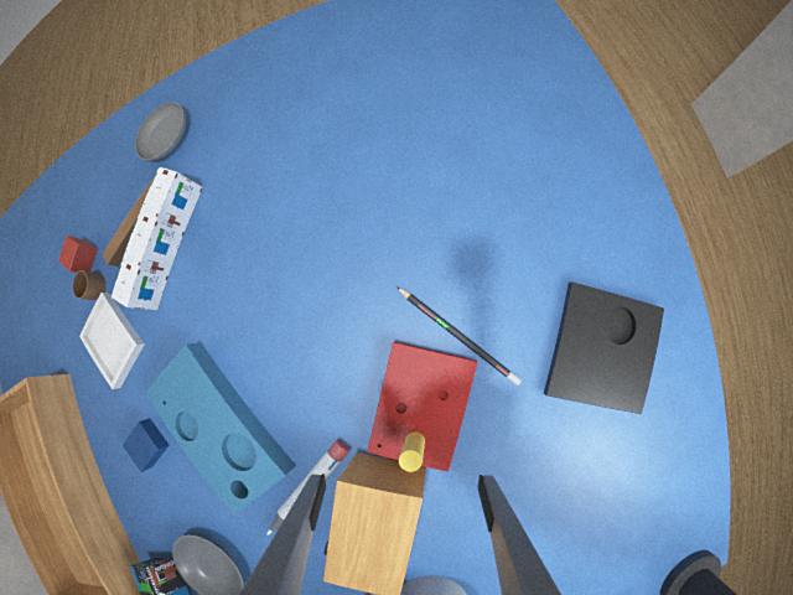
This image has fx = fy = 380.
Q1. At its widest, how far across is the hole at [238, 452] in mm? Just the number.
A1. 40

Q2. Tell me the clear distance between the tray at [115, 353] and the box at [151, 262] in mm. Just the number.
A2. 36

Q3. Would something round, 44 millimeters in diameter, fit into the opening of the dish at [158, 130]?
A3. yes

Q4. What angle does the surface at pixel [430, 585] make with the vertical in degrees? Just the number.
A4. 4

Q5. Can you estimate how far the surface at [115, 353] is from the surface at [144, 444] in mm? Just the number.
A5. 121

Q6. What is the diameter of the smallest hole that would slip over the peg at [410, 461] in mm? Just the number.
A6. 18

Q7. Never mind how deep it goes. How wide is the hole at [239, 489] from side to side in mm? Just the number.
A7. 21

